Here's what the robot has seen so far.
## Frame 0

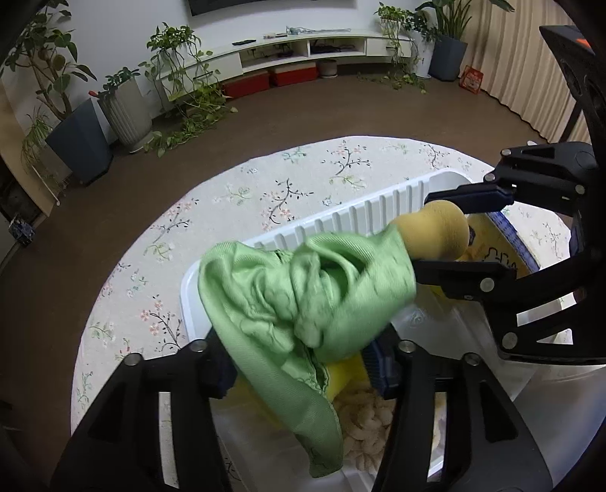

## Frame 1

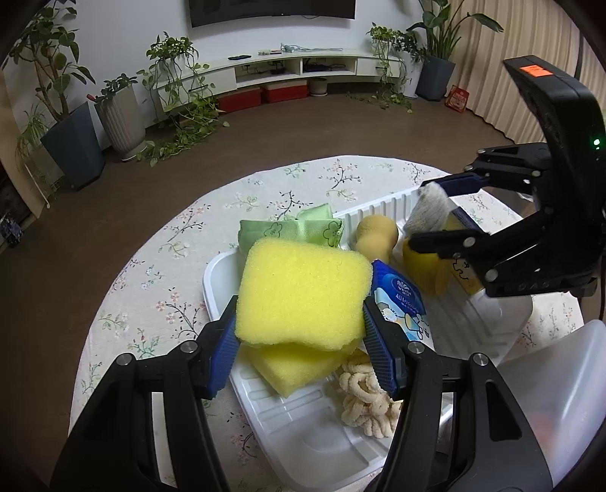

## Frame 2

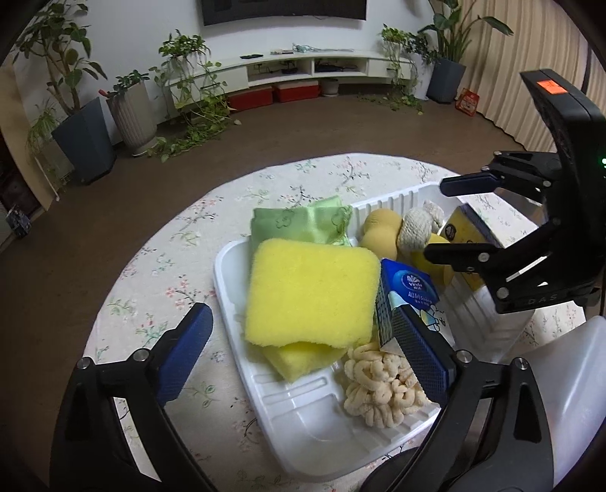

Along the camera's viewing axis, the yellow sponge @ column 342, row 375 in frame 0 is 9.9 centimeters out.
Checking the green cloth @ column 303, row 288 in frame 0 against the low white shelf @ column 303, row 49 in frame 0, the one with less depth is the green cloth.
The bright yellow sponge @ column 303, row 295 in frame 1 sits 10.4 centimeters from the camera.
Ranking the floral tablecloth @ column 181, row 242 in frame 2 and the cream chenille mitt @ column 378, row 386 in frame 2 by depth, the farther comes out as the floral tablecloth.
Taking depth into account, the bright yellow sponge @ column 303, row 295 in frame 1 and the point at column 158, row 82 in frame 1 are 162.9 centimeters apart.
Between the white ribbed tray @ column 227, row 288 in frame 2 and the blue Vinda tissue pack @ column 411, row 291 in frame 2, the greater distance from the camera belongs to the white ribbed tray.
